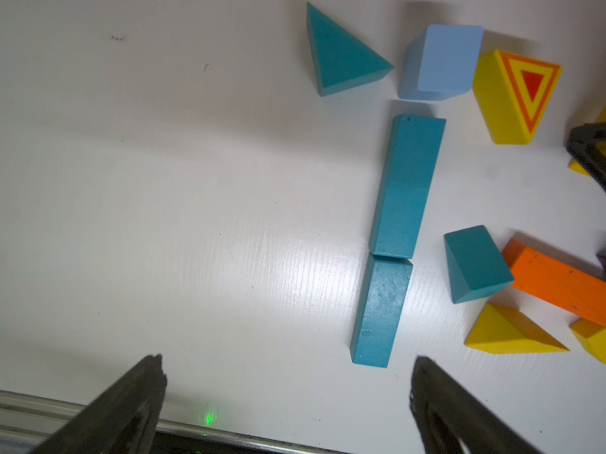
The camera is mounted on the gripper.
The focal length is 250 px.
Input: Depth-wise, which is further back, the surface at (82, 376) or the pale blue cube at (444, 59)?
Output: the surface at (82, 376)
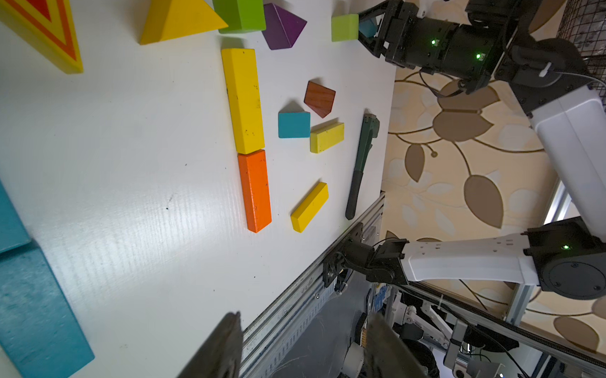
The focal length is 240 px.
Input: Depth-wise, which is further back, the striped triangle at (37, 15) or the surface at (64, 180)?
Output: the surface at (64, 180)
